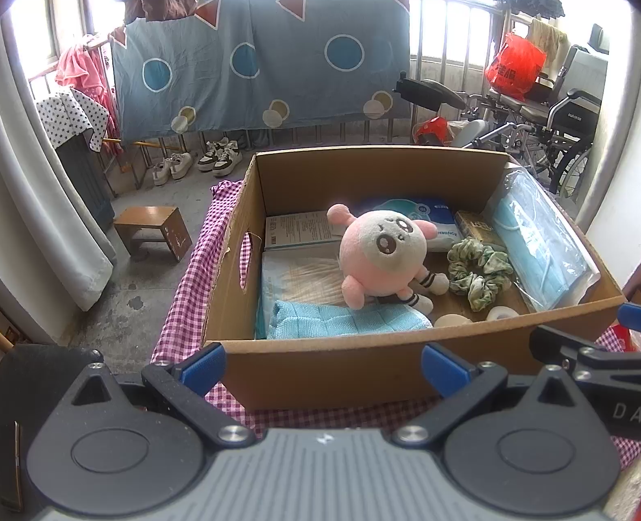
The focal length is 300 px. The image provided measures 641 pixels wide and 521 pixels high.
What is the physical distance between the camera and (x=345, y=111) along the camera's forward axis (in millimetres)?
1610

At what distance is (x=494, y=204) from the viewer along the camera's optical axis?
396 millimetres

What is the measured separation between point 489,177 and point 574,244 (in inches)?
6.99

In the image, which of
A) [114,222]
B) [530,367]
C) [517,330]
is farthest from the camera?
[114,222]

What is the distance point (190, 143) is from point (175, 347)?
1820 mm

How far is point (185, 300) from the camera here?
32.5 cm

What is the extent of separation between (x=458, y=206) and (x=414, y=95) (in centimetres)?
98.1

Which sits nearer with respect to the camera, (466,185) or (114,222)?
(466,185)

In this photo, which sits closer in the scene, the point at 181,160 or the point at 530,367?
the point at 530,367

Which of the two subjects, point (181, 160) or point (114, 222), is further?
point (181, 160)

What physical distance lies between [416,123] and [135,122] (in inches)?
69.86

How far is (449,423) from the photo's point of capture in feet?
0.20

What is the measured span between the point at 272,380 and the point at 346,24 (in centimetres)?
170.4

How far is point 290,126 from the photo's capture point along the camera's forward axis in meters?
1.67

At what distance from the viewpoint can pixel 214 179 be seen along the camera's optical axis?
156.4cm

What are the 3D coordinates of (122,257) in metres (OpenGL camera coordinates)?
(-0.892, 0.023, -1.157)

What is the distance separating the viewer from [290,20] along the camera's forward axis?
4.016 ft

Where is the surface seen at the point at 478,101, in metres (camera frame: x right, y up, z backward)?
(0.781, 0.802, -1.214)

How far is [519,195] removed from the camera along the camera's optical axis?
13.55 inches

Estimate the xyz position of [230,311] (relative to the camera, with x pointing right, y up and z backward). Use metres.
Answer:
(-0.076, -0.042, -0.245)

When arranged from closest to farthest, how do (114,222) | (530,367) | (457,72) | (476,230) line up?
1. (530,367)
2. (476,230)
3. (114,222)
4. (457,72)

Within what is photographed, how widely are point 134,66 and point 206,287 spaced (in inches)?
70.99

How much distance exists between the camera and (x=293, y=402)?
0.722 feet
